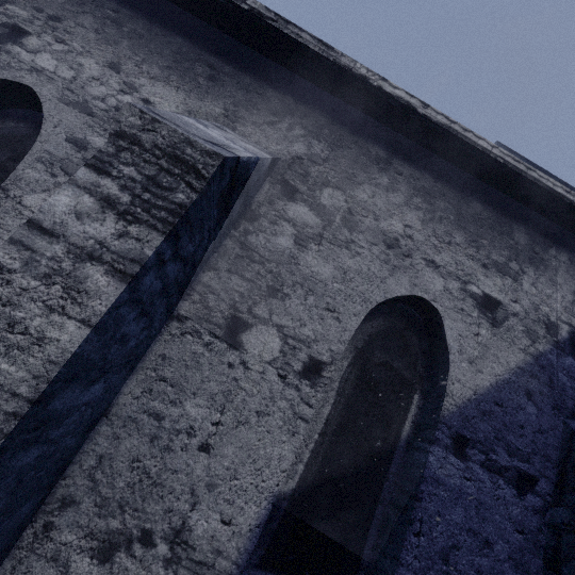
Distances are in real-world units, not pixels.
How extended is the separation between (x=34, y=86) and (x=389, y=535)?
514cm

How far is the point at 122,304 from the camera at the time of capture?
1.91 meters

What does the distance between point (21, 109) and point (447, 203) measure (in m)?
4.62

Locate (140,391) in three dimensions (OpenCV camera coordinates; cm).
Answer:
(-111, 78, 268)

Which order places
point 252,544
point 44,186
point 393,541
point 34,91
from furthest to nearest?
1. point 34,91
2. point 44,186
3. point 393,541
4. point 252,544

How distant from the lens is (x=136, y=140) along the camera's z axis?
2.08 m

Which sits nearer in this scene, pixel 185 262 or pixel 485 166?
pixel 185 262

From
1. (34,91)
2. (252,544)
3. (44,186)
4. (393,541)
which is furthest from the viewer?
(34,91)

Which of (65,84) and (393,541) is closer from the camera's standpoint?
(393,541)

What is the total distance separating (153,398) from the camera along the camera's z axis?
2.68 m

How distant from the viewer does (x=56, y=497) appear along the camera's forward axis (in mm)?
2426

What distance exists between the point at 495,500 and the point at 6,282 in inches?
148

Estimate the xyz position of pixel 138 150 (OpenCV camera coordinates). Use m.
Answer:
(-0.89, -0.83, 2.09)

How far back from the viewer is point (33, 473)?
2.01m

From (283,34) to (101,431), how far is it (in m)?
3.96

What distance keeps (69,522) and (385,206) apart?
3.64 meters

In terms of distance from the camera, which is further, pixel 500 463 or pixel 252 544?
pixel 500 463

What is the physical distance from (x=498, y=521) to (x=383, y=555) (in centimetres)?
99

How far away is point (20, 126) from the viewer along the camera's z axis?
3.59 meters

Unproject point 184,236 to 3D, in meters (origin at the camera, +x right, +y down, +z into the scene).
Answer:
(-0.66, -0.33, 2.24)

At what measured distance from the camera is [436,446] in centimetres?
287

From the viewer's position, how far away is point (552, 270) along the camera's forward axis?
3.61 meters

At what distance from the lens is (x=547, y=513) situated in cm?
284
